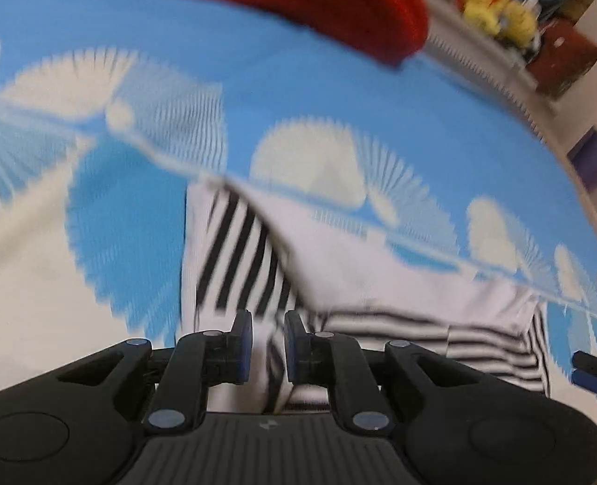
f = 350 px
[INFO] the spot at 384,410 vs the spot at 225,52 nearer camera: spot at 384,410
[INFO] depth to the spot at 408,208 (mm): 405
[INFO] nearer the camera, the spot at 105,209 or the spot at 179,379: spot at 179,379
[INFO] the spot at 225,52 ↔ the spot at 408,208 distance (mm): 323
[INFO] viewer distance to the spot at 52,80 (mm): 271
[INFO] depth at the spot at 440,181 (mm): 477
